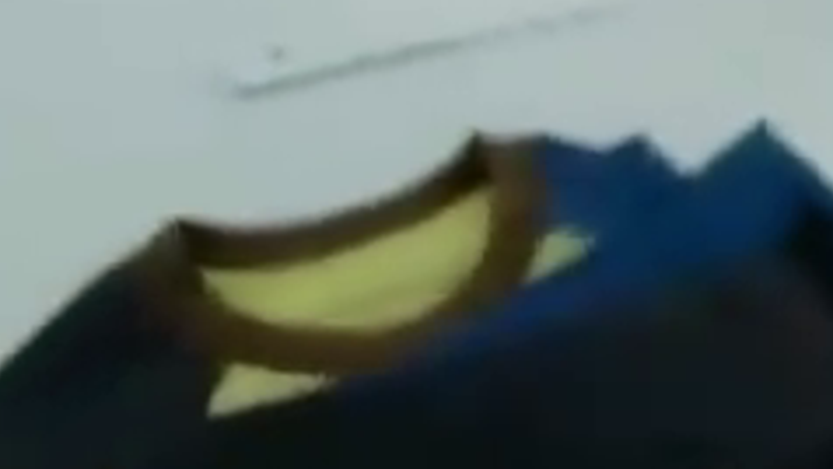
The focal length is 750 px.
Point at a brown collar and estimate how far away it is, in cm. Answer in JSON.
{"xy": [498, 169], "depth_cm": 27.3}
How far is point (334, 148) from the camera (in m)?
0.309
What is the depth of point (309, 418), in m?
0.187
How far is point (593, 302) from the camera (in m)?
0.222
